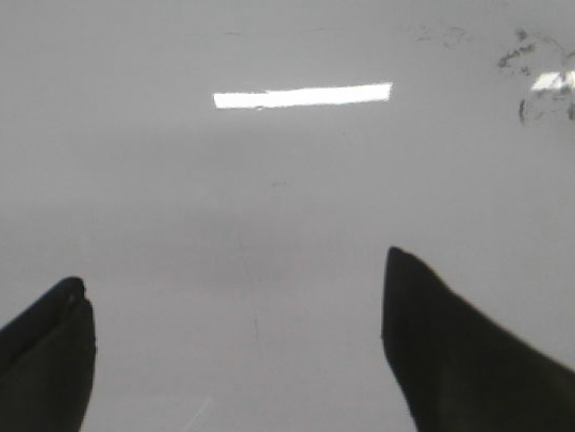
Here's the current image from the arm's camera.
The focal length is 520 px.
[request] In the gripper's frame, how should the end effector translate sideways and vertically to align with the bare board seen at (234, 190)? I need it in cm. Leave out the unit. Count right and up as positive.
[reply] (-0.2, -6.6)
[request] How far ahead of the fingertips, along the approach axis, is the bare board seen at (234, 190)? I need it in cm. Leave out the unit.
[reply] 22.3
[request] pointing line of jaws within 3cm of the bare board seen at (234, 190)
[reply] Nope
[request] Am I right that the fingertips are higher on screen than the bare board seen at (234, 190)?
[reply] Nope
